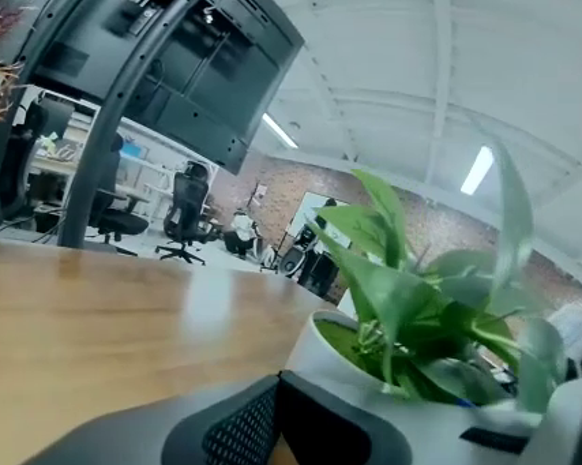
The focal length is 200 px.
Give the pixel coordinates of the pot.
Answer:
(327,347)

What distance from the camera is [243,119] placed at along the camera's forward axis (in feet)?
2.234

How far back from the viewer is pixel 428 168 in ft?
9.941

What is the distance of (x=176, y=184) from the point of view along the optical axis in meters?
2.018

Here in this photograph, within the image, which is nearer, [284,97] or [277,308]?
[277,308]

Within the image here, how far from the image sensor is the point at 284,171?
4.598 meters

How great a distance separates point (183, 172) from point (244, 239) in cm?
203.8

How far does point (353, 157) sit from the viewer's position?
3956 millimetres

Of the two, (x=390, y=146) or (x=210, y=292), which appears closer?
(x=210, y=292)

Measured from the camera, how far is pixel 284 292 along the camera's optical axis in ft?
1.561

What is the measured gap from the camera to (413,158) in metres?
3.132

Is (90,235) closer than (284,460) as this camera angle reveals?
No

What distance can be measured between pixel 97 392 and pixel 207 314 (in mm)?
162

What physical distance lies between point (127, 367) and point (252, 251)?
391.9 cm

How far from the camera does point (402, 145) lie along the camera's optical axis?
118.26 inches

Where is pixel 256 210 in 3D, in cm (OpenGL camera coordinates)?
(-74.3, 49.2, -454.7)

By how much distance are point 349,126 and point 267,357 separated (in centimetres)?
369.7

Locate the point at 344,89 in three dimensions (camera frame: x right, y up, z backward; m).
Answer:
(0.720, 1.945, -2.585)
